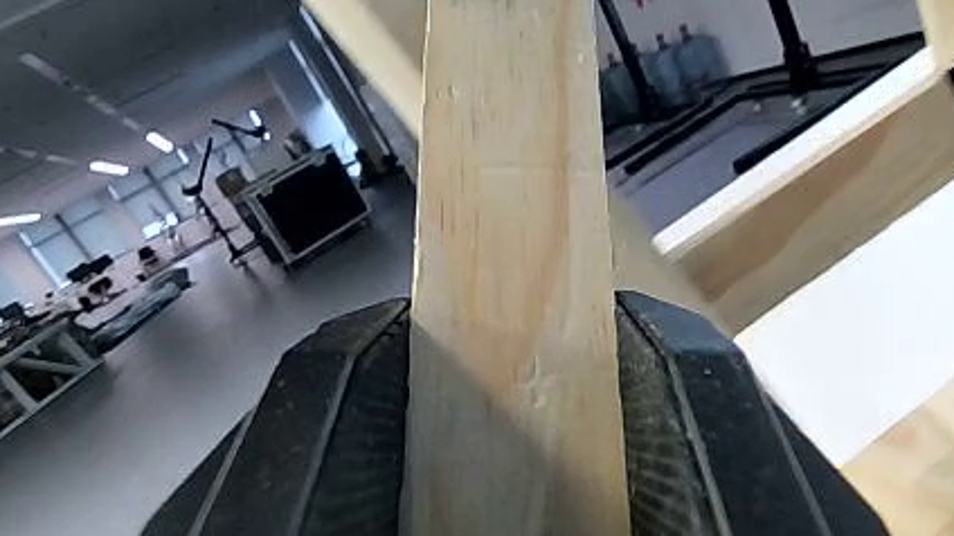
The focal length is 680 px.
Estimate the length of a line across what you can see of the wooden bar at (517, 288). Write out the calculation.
Real span ≈ 2.7 cm
Endpoints: (416, 293), (611, 284)
Span in pixels = √((611 − 416)² + (293 − 284)²) = 195 px
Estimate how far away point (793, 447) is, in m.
0.065
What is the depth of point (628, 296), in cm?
9.6
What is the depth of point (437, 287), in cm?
9.3
